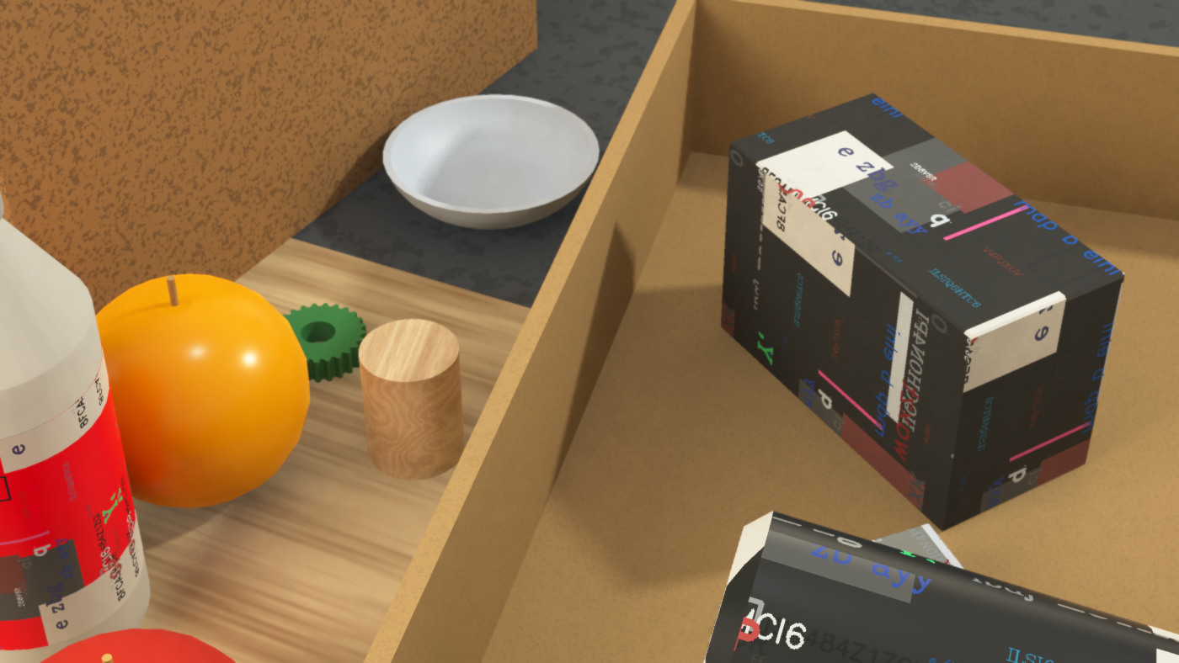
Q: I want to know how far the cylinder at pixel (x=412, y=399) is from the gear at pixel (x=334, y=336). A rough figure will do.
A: Around 8 centimeters
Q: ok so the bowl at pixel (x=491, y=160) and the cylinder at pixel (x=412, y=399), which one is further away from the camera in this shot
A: The bowl
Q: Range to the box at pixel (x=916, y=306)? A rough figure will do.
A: Around 60 centimeters
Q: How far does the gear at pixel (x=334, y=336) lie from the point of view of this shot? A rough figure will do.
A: Around 70 centimeters
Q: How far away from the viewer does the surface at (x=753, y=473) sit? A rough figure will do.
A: Around 65 centimeters
